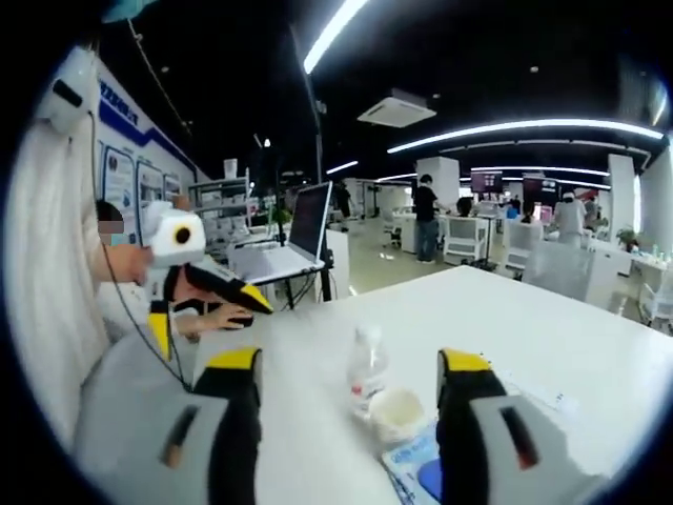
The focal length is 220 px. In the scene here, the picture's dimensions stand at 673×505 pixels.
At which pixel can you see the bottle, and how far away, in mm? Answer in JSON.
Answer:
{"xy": [365, 370], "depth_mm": 264}

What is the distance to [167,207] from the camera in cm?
21.5

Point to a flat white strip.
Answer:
[531,391]

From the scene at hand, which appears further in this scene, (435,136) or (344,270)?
(435,136)

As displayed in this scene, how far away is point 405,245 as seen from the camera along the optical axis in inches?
176.30

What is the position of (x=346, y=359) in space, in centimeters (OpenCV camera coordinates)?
(0.0, 23.0, 45.0)

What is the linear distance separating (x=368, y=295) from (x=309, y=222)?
329 millimetres

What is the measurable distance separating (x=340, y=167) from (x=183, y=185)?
155.30 inches

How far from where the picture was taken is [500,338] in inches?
17.28

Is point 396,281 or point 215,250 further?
point 215,250

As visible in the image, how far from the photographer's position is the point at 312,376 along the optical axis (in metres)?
0.396

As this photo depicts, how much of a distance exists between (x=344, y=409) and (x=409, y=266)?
3392 millimetres

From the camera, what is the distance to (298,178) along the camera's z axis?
17.206 ft

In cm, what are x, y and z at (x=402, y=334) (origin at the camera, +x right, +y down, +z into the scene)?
(14.3, 20.3, 53.2)

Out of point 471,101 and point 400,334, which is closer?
point 400,334

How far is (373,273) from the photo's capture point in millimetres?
3354

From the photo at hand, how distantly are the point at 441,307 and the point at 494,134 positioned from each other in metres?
5.094

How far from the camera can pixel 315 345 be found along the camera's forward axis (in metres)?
0.503

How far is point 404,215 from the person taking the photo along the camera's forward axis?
4480 millimetres
